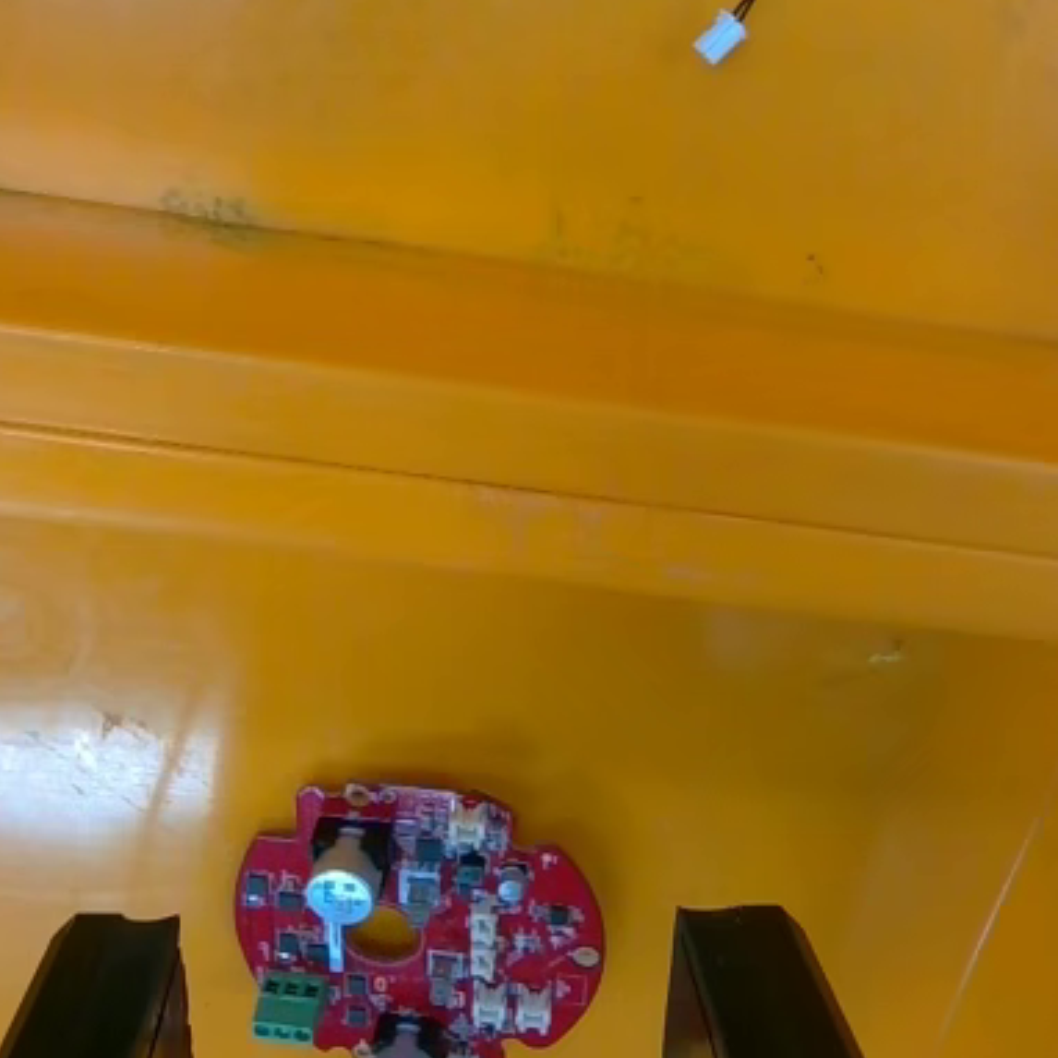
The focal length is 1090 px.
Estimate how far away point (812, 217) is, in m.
0.213
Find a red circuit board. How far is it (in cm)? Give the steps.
Position in the image: (552, 951)
Edges: (237, 905), (601, 945)
Apparent size = sqrt((601 - 237)^2 + (945 - 905)^2) = 366 px
Actual size ≈ 8.9 cm
Distance = focal length * actual size / apparent size = 1090 * 8.9 / 366 = 26.5 cm
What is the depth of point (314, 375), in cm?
15.4
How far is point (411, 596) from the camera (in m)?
0.241
